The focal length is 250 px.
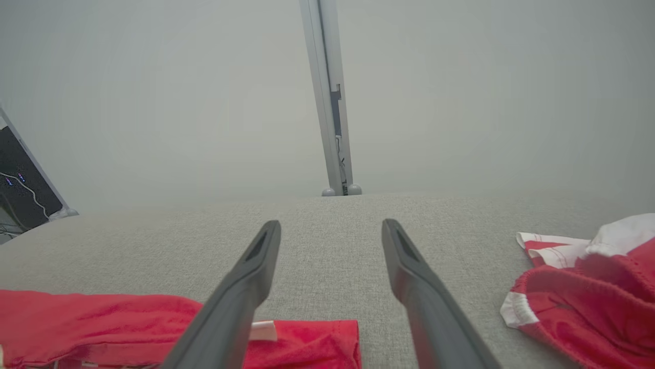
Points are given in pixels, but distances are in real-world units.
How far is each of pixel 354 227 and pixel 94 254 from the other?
1.232ft

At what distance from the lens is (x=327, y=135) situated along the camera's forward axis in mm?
657

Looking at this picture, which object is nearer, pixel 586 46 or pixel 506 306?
pixel 506 306

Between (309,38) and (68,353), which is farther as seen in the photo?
(309,38)

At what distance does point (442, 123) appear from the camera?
0.604 metres

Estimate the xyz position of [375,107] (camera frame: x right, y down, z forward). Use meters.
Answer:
(0.114, -0.229, 0.611)

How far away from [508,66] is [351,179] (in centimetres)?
43.0

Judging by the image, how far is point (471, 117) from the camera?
0.588 metres

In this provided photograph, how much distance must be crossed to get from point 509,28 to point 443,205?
0.441m

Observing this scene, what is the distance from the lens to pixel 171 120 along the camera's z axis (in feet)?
2.256

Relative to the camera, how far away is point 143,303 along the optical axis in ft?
0.681

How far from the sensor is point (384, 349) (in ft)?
0.584

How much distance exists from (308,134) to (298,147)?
1.79 inches

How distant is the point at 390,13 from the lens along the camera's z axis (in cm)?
51.7

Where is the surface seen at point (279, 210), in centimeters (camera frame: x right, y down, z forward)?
(-7.6, 1.3, 39.1)

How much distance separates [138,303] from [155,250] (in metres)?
0.147

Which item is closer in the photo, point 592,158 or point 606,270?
point 606,270

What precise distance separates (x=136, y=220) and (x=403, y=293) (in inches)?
19.99

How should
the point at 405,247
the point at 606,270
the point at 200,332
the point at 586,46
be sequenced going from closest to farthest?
the point at 200,332, the point at 405,247, the point at 606,270, the point at 586,46

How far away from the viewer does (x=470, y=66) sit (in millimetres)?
540

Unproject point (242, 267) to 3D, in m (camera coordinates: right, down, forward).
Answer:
(-0.028, 0.021, 0.081)

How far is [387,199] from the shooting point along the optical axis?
14.81 inches

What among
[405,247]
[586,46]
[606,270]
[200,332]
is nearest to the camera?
[200,332]
